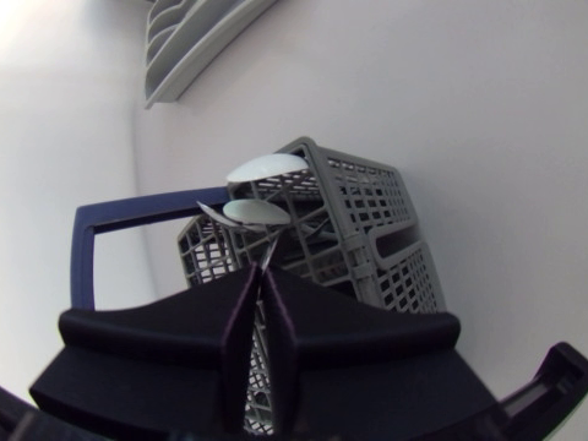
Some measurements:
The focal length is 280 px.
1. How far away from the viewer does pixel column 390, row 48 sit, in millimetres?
Pixel column 390, row 48 sits 198 mm from the camera.
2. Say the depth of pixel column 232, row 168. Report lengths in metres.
Pixel column 232, row 168 has a depth from the camera of 0.348 m.
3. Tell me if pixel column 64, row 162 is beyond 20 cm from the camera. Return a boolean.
true
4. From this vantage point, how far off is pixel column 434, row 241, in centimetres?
From the lens, pixel column 434, row 241 is about 19.5 cm away.
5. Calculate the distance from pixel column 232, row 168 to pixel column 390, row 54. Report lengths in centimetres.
Between pixel column 232, row 168 and pixel column 390, row 54, the distance is 23.5 cm.
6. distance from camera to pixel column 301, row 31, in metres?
From the lens, pixel column 301, row 31 is about 0.255 m away.
